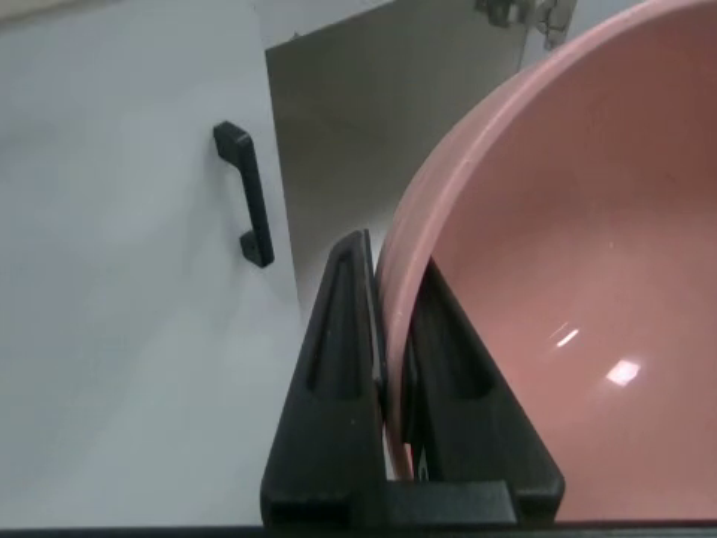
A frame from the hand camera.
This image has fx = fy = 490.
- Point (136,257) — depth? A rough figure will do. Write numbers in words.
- twenty-eight centimetres
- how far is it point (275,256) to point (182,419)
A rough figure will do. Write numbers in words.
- fifteen centimetres
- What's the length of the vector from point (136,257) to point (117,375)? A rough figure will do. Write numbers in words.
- nine centimetres
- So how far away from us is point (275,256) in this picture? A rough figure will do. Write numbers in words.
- thirty-eight centimetres
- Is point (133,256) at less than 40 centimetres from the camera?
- yes
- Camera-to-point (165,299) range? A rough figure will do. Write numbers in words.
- thirty-one centimetres
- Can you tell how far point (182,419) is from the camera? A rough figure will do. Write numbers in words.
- thirty-nine centimetres
